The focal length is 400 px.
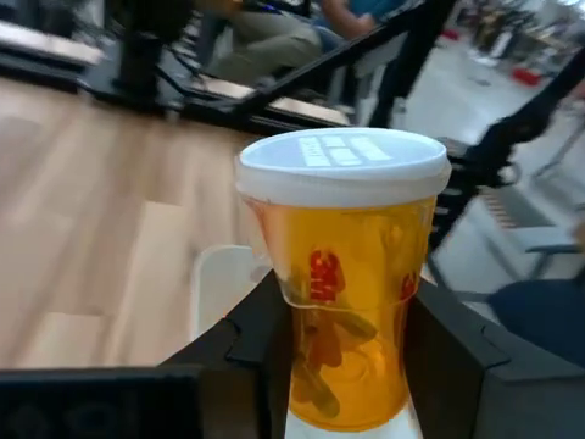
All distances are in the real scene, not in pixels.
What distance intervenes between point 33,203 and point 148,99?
0.763 ft

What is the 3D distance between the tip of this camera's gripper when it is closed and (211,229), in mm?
309

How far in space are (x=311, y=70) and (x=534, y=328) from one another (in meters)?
0.991

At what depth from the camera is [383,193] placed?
2.72 inches

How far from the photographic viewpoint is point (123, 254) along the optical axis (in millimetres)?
344

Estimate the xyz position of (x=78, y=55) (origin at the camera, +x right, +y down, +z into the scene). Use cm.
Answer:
(-31.9, -24.5, 60.5)

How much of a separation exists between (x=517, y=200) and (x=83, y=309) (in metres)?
3.325

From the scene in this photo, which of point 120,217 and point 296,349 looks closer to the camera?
point 296,349

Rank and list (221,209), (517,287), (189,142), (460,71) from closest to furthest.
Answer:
(221,209), (189,142), (517,287), (460,71)

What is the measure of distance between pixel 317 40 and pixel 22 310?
6.575 feet

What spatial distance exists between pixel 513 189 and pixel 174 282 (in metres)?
3.430

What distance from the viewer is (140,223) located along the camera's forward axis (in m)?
0.380

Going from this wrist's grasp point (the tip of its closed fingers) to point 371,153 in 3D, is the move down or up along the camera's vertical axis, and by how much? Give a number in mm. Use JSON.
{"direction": "up", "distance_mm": 33}

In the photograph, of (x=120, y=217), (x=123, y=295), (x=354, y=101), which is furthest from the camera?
(x=354, y=101)

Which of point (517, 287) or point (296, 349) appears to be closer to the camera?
point (296, 349)

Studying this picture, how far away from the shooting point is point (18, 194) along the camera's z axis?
364 mm

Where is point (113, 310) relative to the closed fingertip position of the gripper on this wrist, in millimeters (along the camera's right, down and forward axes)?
(-148, 47, 189)

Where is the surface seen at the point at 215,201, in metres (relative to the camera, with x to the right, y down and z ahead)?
(-0.084, -0.019, 0.440)

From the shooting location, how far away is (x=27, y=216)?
1.137 ft

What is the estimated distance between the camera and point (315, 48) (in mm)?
1989

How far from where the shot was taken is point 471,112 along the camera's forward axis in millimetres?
4207

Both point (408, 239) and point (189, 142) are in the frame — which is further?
point (189, 142)

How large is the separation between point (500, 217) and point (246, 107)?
102.29 inches

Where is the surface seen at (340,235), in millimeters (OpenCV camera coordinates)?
(9, 3, 71)

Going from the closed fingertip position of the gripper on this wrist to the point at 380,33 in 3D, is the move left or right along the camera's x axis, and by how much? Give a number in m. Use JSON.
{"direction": "right", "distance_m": 0.106}

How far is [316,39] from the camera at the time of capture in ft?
6.604

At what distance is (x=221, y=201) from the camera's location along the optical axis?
0.443 meters
